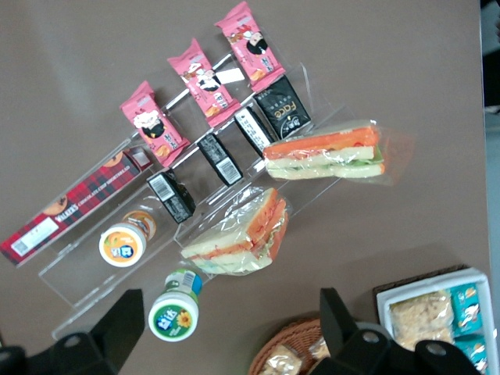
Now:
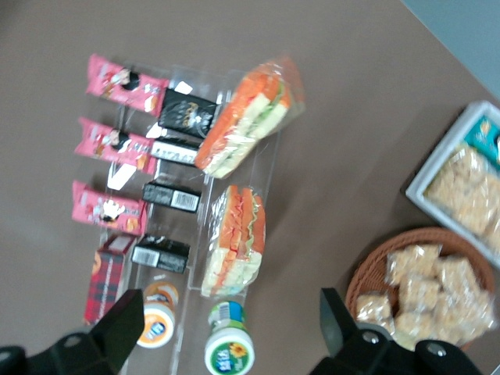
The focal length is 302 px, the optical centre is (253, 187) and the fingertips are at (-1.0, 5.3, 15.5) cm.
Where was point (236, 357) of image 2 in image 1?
[178, 324]
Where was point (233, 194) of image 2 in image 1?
[272, 197]
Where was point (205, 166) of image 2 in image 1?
[269, 158]
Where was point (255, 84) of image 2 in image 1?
[372, 138]
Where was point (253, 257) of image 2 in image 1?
[263, 259]
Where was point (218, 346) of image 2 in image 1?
[172, 305]
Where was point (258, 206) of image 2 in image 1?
[284, 221]
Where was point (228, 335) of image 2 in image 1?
[185, 302]
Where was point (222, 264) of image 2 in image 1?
[232, 245]
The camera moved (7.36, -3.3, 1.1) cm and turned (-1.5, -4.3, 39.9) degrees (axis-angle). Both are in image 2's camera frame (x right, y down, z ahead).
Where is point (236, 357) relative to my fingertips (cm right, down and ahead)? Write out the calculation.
In image 1: (178, 324)
Lens distortion: small
With the camera's turn undone = (178, 324) rotated by (1.5, 4.3, -39.9) degrees = (301, 323)
Shift in x = 301 - 236 = 65 px
Pixels from centre = 301 - 253 = 48 px
Depth = (focal length × move right - pixels from centre × move ahead) / shift = (302 × 7.36 - 48 × 1.1) / 65 = (2222.72 - 52.8) / 65 = 2169.92 / 65 = 33.4 cm
Right of the camera ≈ -1.9 cm
Down from the camera ≈ 19.0 cm
From the fingertips = (right, down, depth) - fingertips = (-1.9, 19.0, 33.4) - (-1.0, 5.3, 15.5) = (-0.9, 13.7, 17.9) cm
Is that point where the fingertips would close? no
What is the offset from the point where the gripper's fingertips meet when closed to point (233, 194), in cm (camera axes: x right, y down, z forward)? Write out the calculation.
In image 1: (272, 197)
Lens distortion: small
With the camera's turn undone = (272, 197) rotated by (1.5, 4.3, -39.9) degrees = (292, 168)
Shift in x = 292 - 233 = 59 px
Pixels from centre = 292 - 253 = 39 px
Depth = (focal length × move right - pixels from centre × move ahead) / shift = (302 × 7.36 - 39 × 1.1) / 59 = (2222.72 - 42.9) / 59 = 2179.82 / 59 = 36.9 cm
Right of the camera = (x - centre x) × depth / focal length = (233 - 253) × 36.9 / 302 = -2.4 cm
Down from the camera = (y - centre y) × depth / focal length = (194 - 187) × 36.9 / 302 = 0.9 cm
From the fingertips = (right, down, depth) - fingertips = (-2.4, 0.9, 36.9) - (-1.0, 5.3, 15.5) = (-1.4, -4.4, 21.4) cm
Is that point where the fingertips would close? no
